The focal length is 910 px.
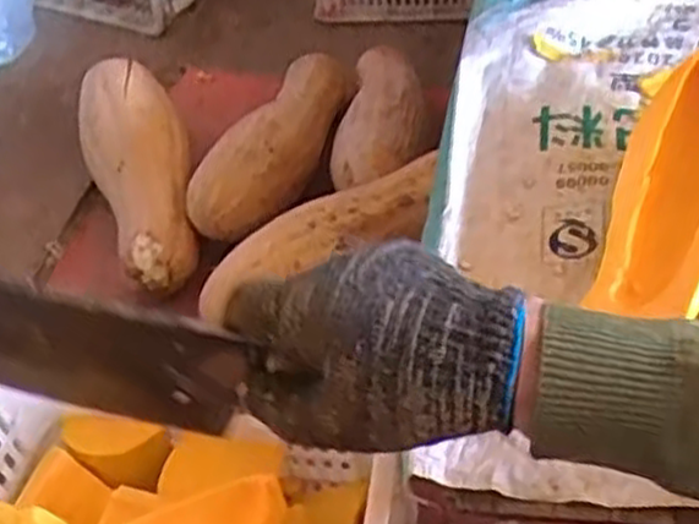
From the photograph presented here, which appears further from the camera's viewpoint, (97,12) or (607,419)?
(97,12)

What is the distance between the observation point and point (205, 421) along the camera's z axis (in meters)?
0.421

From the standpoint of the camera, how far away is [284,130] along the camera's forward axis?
1.150 m

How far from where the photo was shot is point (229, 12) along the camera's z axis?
151.2cm

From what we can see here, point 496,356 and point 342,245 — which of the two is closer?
point 496,356

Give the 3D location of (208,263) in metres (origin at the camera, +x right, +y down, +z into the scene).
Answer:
(-0.178, 0.002, 1.159)

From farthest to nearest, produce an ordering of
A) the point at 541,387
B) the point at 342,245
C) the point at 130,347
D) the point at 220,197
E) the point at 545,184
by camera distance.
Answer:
the point at 220,197, the point at 342,245, the point at 545,184, the point at 130,347, the point at 541,387

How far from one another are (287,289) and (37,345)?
109mm

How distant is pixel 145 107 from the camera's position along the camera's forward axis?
1.208 metres

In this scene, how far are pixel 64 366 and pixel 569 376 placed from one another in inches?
8.21

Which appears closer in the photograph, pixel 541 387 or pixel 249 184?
pixel 541 387

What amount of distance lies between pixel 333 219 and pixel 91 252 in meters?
0.369

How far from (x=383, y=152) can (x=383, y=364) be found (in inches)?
31.79

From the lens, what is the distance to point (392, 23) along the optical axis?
59.76 inches

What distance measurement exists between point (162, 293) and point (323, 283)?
776mm

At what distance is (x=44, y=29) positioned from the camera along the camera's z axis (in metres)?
1.541

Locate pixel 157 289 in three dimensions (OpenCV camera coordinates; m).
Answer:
(-0.228, 0.033, 1.093)

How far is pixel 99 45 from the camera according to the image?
4.950ft

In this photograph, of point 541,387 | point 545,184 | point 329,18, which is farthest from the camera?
point 329,18

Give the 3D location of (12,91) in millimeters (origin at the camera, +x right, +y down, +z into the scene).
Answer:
(-529, -269, 1455)

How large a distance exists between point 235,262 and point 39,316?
0.644 m

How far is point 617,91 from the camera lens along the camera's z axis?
2.840ft

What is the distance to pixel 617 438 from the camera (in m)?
0.341
